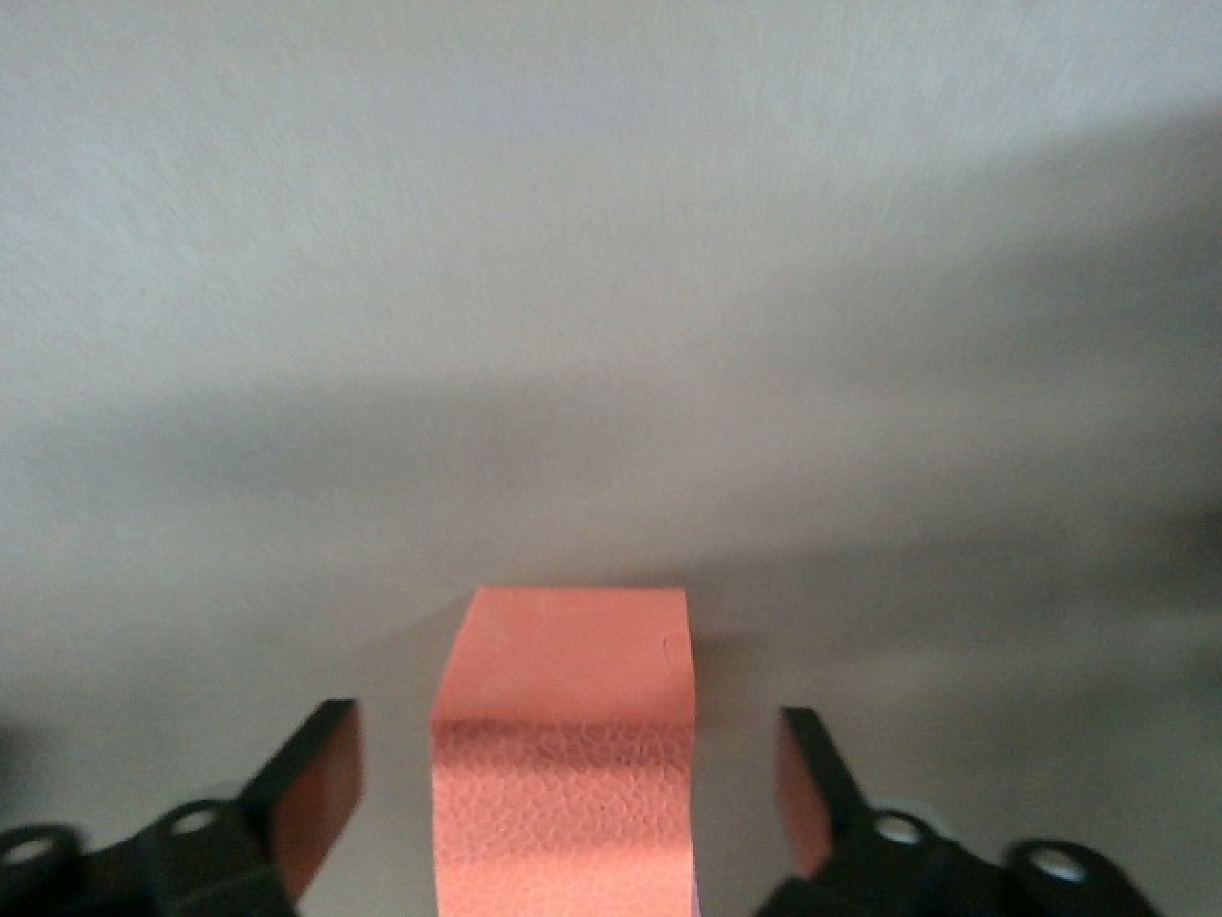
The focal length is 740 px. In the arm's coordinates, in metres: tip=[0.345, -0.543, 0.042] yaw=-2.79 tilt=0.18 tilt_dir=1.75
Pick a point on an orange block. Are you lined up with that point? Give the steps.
Orange block: at (566, 698)
Spot straight below the gripper: (570, 746)
Gap right in the image ≈ 0.000 m
Gap up in the image ≈ 0.015 m
Image right, in the arm's axes = (cos(yaw), sin(yaw)) = (cos(-2.79), sin(-2.79)) = (-0.939, -0.344)
Image up, in the arm's axes = (-sin(yaw), cos(yaw)) = (0.344, -0.939)
Move = gap right × image right + gap up × image up = 0.000 × (-0.939, -0.344) + 0.015 × (0.344, -0.939) = (0.005, -0.014) m
Target = tip + move = (0.345, -0.543) + (0.005, -0.014) = (0.350, -0.557) m
Distance to move = √(0.005² + (-0.014)²) = 0.015 m
Lined up (within 0.02 m)? 0.015 < 0.02, so yes
